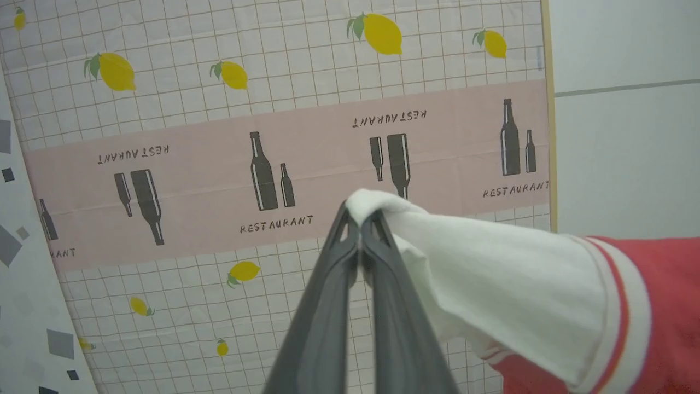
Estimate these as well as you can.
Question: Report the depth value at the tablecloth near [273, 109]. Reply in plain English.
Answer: The camera sees the tablecloth near [273, 109] at a depth of 59.4 centimetres.

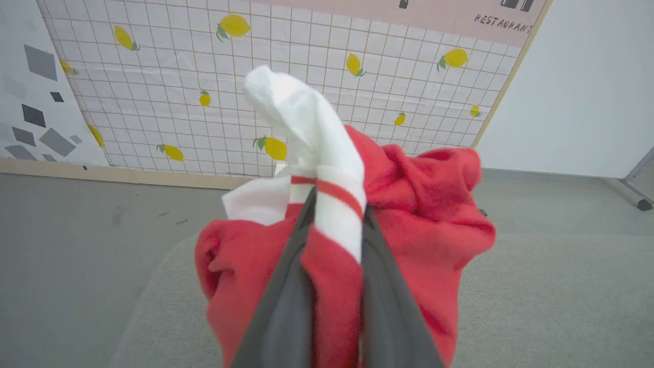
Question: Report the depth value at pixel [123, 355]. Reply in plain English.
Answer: The camera sees pixel [123, 355] at a depth of 25.6 centimetres.

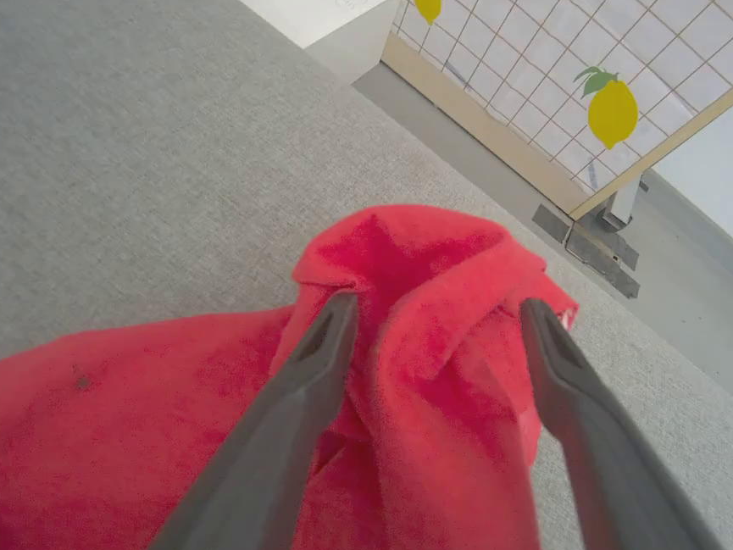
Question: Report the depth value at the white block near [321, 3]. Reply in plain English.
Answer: The camera sees the white block near [321, 3] at a depth of 57.9 centimetres.

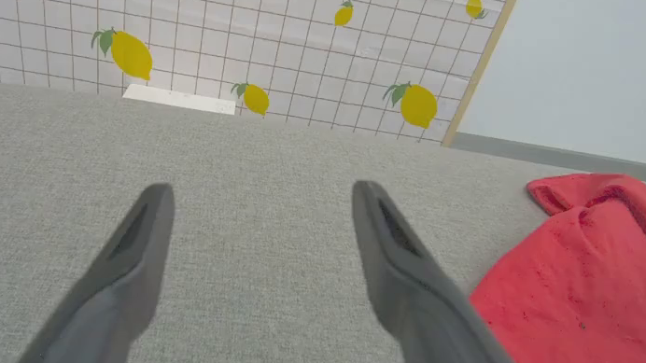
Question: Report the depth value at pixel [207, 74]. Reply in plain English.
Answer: The camera sees pixel [207, 74] at a depth of 87.7 centimetres.

